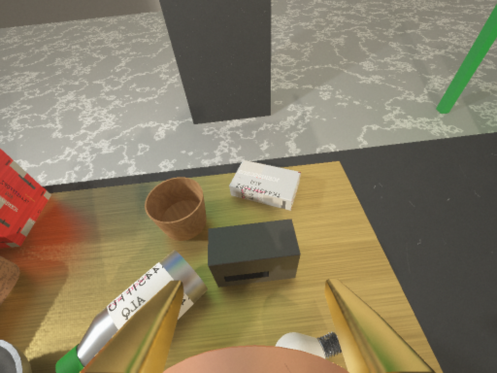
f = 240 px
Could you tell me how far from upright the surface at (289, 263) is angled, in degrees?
0°
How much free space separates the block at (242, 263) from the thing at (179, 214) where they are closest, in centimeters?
2.7 centimetres
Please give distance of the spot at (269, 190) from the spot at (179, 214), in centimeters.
10.0 centimetres
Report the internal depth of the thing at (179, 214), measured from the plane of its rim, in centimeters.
3.3 centimetres
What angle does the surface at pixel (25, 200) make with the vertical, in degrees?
0°
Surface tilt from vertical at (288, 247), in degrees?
90°
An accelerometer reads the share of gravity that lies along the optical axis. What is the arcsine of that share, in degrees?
49°
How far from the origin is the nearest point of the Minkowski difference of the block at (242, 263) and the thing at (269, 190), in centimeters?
4.1 centimetres
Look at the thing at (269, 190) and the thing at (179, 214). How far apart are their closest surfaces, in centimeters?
3.3 centimetres
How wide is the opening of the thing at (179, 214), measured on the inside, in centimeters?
5.3 centimetres
